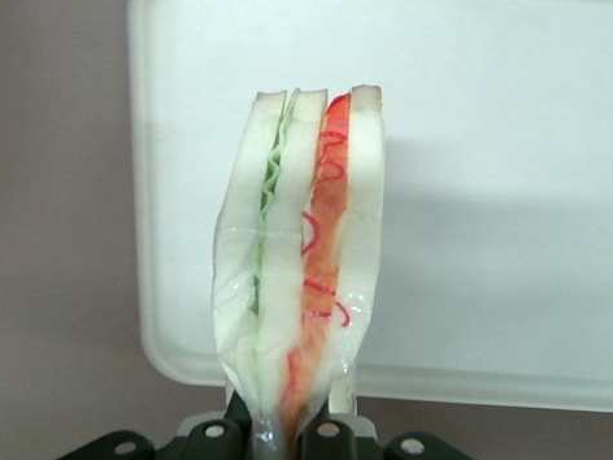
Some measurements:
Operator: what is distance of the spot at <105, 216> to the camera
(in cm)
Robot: 33.2 cm from the camera.
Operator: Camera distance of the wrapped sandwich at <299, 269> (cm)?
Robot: Depth: 13.3 cm.
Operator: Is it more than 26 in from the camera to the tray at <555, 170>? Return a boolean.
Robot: false
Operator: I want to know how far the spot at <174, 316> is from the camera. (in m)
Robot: Depth: 0.345 m.
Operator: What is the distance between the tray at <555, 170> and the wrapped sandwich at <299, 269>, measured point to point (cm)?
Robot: Looks like 23.2 cm.
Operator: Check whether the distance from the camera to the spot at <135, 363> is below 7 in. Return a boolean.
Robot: false
